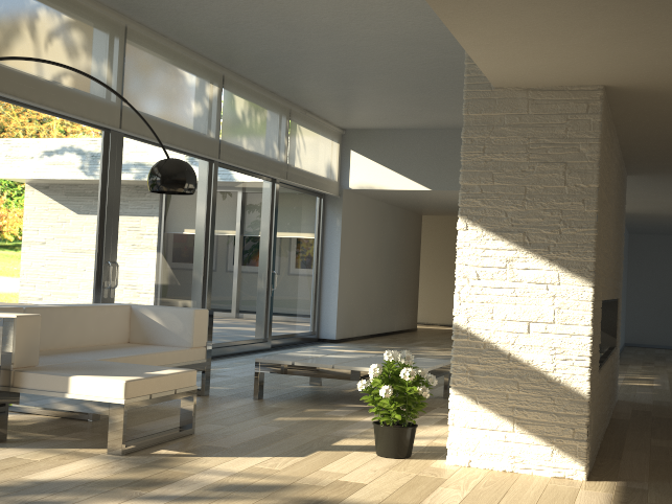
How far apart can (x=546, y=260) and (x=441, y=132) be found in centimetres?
829

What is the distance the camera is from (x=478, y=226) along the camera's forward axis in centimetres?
480

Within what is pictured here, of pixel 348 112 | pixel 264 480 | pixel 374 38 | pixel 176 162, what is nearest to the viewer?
pixel 264 480

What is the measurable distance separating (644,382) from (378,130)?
5.20 m

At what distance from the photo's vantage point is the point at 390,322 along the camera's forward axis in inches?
624

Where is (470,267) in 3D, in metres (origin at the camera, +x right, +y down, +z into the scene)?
(0.70, 0.08, 4.80)

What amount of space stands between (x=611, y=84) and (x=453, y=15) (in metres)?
1.40

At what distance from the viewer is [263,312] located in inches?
442

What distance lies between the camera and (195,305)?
937cm

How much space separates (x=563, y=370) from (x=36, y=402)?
2.68m

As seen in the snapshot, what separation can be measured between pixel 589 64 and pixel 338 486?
7.26 feet

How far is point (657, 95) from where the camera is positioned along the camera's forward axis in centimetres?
481

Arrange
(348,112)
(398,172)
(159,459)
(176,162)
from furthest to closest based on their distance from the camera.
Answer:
(398,172), (348,112), (176,162), (159,459)

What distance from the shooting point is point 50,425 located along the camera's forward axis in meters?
5.32

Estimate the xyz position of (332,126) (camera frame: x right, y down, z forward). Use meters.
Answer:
(-0.04, -1.74, 12.77)

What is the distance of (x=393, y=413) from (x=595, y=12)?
2.36 m

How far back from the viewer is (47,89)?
6.85m

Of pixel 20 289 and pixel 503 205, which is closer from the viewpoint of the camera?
pixel 503 205

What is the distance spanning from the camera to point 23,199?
22.1 ft

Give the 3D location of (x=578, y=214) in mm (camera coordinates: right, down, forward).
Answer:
(1204, -184, 4636)

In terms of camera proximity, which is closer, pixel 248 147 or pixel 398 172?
pixel 248 147

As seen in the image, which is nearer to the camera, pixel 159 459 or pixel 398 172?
pixel 159 459

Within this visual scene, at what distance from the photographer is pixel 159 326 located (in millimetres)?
6754
